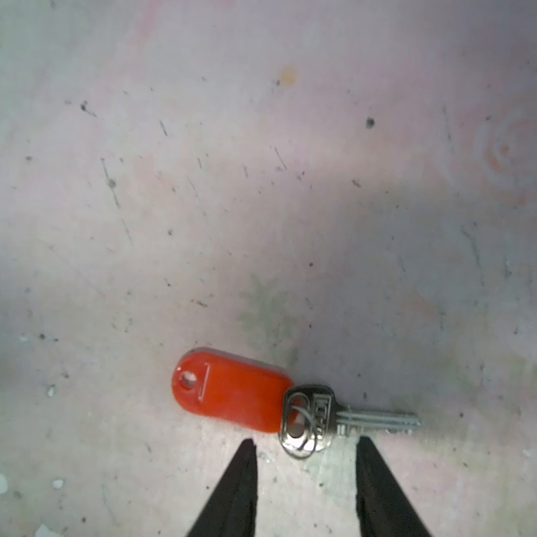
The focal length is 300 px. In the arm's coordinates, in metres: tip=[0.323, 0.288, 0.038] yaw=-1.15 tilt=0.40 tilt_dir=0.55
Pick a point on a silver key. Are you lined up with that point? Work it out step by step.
Silver key: at (317, 416)
Spot straight below the gripper: (302, 419)
Offset right in the image ≈ 0.005 m
Offset up in the image ≈ 0.001 m
Image right, in the arm's axes = (cos(yaw), sin(yaw)) = (cos(-1.15), sin(-1.15)) = (0.408, -0.913)
Image up, in the arm's axes = (-sin(yaw), cos(yaw)) = (0.913, 0.408)
Move = offset right * image right + offset up * image up = 0.005 * (0.408, -0.913) + 0.001 * (0.913, 0.408) = (0.003, -0.004) m
New position = tip + move = (0.323, 0.288) + (0.003, -0.004) = (0.326, 0.284) m
Length of the move = sqrt(0.003^2 + (-0.004)^2) = 0.005 m
Lined up (within 0.02 m)? 0.005 < 0.02, so yes
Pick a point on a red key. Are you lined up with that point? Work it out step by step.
Red key: at (225, 388)
Spot straight below the gripper: (302, 419)
Offset right in the image ≈ -0.030 m
Offset up in the image ≈ 0.011 m
Image right, in the arm's axes = (cos(yaw), sin(yaw)) = (cos(-1.15), sin(-1.15)) = (0.408, -0.913)
Image up, in the arm's axes = (-sin(yaw), cos(yaw)) = (0.913, 0.408)
Move = offset right * image right + offset up * image up = -0.030 * (0.408, -0.913) + 0.011 * (0.913, 0.408) = (-0.002, 0.032) m
New position = tip + move = (0.323, 0.288) + (-0.002, 0.032) = (0.321, 0.320) m
Length of the move = sqrt((-0.002)^2 + 0.032^2) = 0.032 m
Lined up (within 0.02 m)? 0.032 >= 0.02, so no
